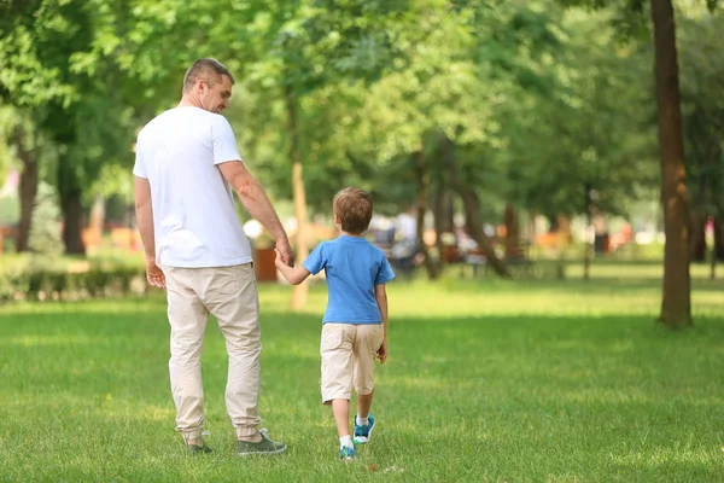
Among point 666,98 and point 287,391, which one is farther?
point 666,98

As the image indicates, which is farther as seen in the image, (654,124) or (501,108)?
(501,108)

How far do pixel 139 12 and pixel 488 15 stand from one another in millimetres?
4962

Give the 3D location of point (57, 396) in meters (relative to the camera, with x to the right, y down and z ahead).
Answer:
(-2.48, 1.26, 11.82)

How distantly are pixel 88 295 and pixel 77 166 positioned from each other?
10.5 m

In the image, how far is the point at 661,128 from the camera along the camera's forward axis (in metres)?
18.5

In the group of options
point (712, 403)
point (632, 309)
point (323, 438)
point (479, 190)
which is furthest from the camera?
point (479, 190)

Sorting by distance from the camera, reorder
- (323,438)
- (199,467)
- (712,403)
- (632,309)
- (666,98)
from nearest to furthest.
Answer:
(199,467), (323,438), (712,403), (666,98), (632,309)

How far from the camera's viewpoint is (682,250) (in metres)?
18.5

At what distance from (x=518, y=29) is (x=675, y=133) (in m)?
2.84

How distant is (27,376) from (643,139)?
98.7 ft

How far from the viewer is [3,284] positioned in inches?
1105

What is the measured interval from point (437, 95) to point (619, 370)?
65.3ft

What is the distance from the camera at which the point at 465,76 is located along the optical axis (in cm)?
2269

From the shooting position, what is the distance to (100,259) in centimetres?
3494

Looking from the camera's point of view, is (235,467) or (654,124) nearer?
(235,467)

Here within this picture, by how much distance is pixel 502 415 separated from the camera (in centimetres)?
1047

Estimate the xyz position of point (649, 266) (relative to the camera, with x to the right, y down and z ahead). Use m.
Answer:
(10.57, 0.91, 53.34)

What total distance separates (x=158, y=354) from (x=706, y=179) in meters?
22.8

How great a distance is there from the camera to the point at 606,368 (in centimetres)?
1447

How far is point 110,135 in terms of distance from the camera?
3600cm

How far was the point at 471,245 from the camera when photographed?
7006cm

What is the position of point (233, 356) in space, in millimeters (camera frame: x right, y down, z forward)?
(-738, 662, 8344)
